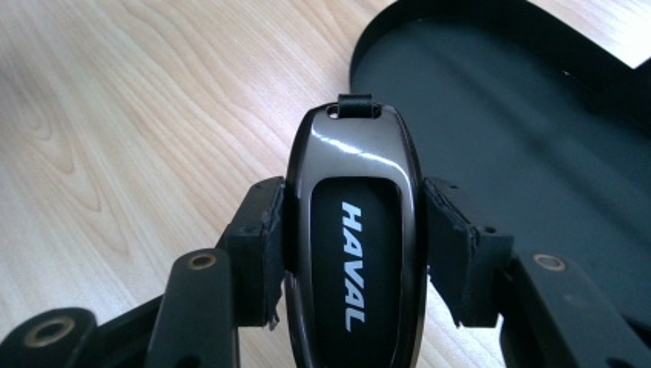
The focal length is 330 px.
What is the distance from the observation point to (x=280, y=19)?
273mm

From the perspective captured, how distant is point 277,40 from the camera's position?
10.49 inches

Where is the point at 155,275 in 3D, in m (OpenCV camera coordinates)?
(-0.111, 0.060, 0.217)

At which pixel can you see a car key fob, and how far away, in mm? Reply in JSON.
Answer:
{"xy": [352, 236], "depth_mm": 86}

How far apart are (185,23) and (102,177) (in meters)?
0.141

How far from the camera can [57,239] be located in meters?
0.228

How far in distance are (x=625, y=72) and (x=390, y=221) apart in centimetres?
22.8

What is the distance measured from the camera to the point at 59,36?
27.9 centimetres

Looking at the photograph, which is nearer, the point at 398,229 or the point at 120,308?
the point at 398,229

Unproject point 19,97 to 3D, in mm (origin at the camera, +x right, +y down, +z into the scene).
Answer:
(-242, -69, 263)

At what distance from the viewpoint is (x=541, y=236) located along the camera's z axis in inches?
8.33

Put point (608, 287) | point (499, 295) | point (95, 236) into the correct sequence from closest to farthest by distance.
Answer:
point (499, 295)
point (608, 287)
point (95, 236)

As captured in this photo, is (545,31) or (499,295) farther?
(545,31)

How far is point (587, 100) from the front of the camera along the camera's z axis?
0.778 ft

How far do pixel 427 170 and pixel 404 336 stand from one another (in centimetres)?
16.0

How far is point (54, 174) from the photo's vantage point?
242 millimetres

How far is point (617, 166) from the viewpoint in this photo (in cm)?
22.2
